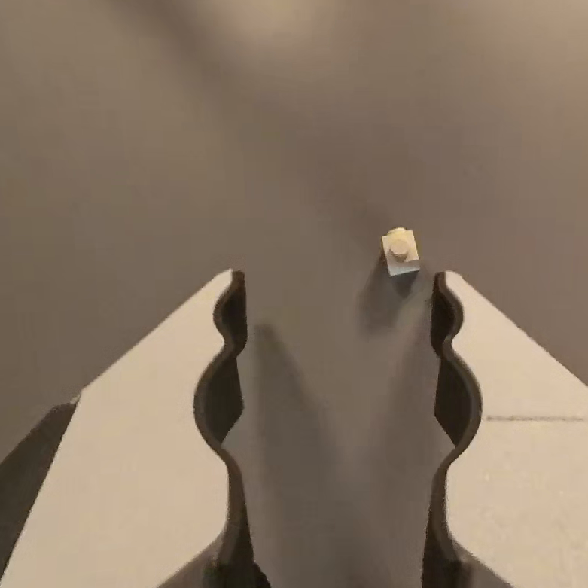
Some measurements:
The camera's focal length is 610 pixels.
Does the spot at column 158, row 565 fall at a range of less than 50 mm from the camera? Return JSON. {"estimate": false}
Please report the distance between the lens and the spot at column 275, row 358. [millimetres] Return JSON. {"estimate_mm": 160}
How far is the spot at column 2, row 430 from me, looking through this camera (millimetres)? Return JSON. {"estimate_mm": 172}
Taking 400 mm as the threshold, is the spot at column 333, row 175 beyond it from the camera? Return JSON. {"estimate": false}
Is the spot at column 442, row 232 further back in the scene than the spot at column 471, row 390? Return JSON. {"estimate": true}
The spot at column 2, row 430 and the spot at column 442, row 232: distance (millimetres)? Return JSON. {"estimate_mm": 132}
